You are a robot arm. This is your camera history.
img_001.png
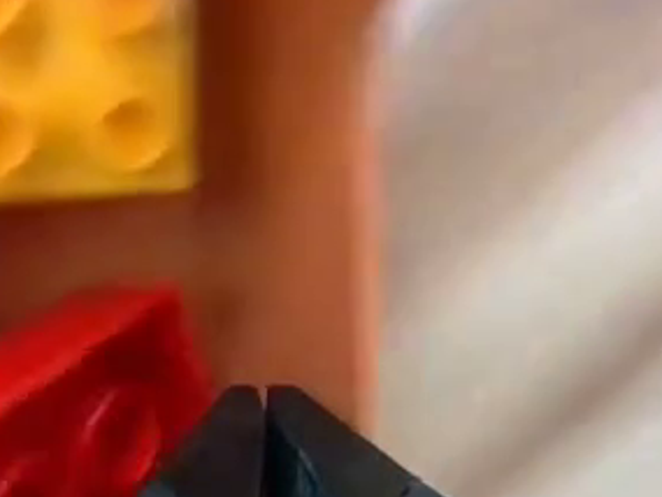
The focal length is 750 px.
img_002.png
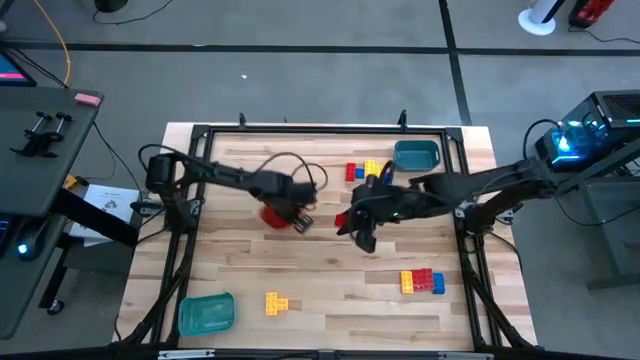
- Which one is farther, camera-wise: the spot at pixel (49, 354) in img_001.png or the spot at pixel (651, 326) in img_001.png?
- Given the spot at pixel (49, 354) in img_001.png and the spot at pixel (651, 326) in img_001.png, the farther one from the lens is the spot at pixel (651, 326) in img_001.png.
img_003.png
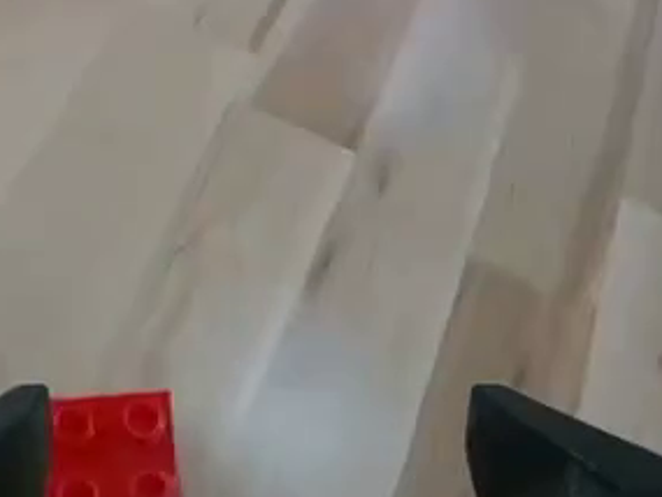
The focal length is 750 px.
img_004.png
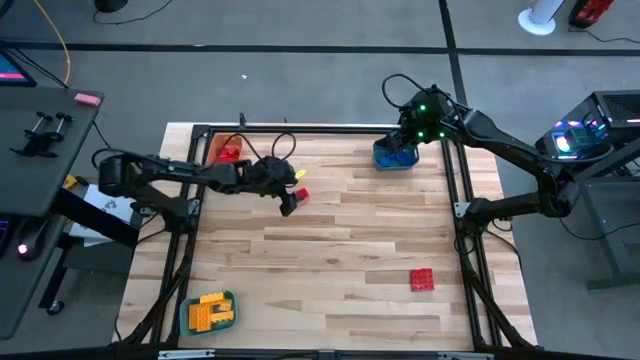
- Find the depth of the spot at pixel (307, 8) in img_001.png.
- Measured from the camera, the spot at pixel (307, 8) in img_001.png is 120 mm away.
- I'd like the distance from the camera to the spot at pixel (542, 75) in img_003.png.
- Seen from the camera, the spot at pixel (542, 75) in img_003.png lies at a depth of 293 mm.
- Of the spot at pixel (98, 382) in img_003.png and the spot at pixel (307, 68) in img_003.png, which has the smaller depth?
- Looking at the spot at pixel (98, 382) in img_003.png and the spot at pixel (307, 68) in img_003.png, what sits nearer the lens is the spot at pixel (98, 382) in img_003.png.
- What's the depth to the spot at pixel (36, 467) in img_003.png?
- From where the picture was taken, the spot at pixel (36, 467) in img_003.png is about 91 mm away.
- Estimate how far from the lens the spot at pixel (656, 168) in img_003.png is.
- Measured from the camera, the spot at pixel (656, 168) in img_003.png is 287 mm away.
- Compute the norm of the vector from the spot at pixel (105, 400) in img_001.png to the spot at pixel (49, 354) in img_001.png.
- Measured in 3D, the distance from the spot at pixel (105, 400) in img_001.png to the spot at pixel (49, 354) in img_001.png is 10 mm.
